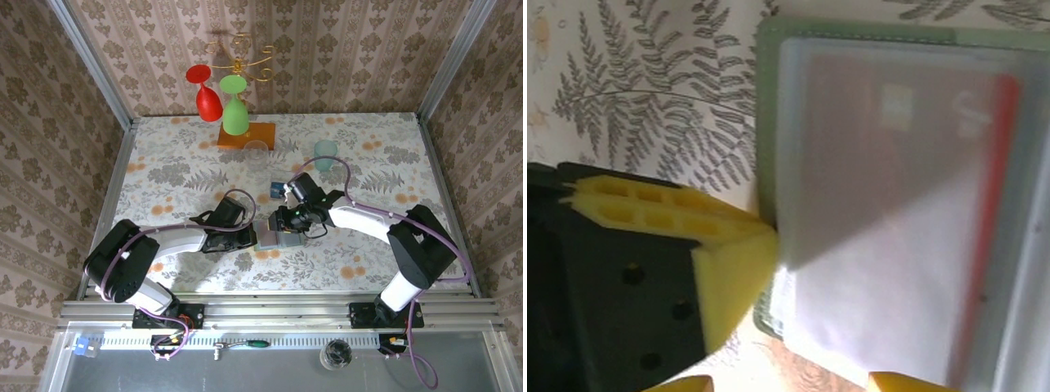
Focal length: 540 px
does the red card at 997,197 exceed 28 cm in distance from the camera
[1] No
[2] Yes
1
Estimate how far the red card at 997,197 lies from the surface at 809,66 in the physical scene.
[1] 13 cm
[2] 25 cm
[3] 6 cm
3
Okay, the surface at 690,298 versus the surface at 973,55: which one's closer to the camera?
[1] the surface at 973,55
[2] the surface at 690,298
1
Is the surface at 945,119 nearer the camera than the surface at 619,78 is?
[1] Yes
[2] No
1
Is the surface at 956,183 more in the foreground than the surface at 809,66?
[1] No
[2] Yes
2
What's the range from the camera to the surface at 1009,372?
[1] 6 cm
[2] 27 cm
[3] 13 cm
3
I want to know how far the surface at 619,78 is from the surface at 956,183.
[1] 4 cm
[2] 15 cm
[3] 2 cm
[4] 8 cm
2
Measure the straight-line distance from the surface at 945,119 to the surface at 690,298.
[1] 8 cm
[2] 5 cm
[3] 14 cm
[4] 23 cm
1
